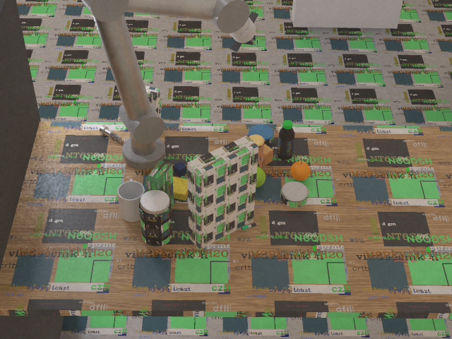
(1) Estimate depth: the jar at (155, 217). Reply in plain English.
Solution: That's 6.7 ft.
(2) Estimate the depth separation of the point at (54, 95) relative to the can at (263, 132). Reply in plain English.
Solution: Roughly 5.0 ft farther from the camera.
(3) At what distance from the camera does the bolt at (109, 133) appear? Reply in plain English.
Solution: Maybe 8.0 ft.
